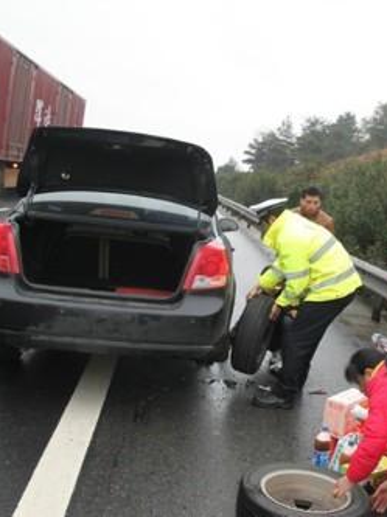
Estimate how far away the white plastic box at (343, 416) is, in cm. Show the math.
Opposite edges: (343, 390), (343, 435)
Actual span ≈ 26.0 cm
Apparent span = 435 - 390 = 45 px
Focal length ≈ 770 px
Distance = focal length * actual span / apparent span = 770 * 26.0 / 45 = 444.9 cm
